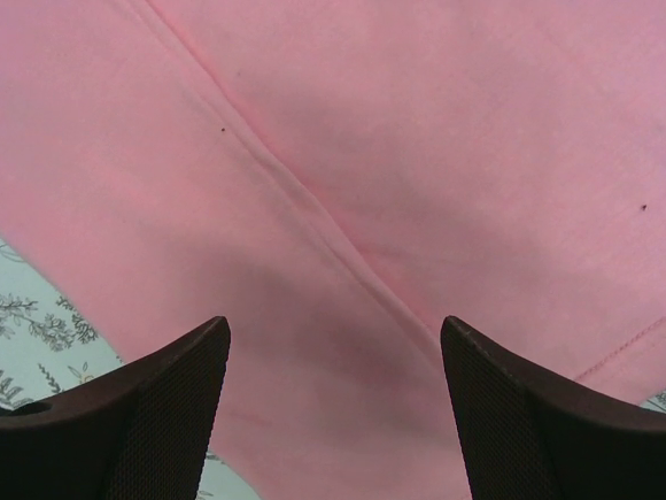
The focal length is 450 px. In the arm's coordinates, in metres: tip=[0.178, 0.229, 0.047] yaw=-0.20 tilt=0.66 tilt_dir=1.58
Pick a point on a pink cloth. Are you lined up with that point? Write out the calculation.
Pink cloth: at (333, 169)
Where the gripper would land if lowered vertically: (349, 297)
Gap right in the picture ≈ -0.006 m
Gap up in the picture ≈ 0.050 m
Picture right, in the arm's axes = (cos(yaw), sin(yaw)) = (cos(-0.20), sin(-0.20)) = (0.980, -0.199)
Picture up, in the arm's axes = (-sin(yaw), cos(yaw)) = (0.199, 0.980)
Move = gap right × picture right + gap up × picture up = -0.006 × (0.980, -0.199) + 0.050 × (0.199, 0.980) = (0.004, 0.050) m
Target = tip + move = (0.178, 0.229) + (0.004, 0.050) = (0.182, 0.279) m
Distance to move = √(0.004² + 0.050²) = 0.050 m
Lined up (within 0.02 m)? 0.050 ≥ 0.02, so no
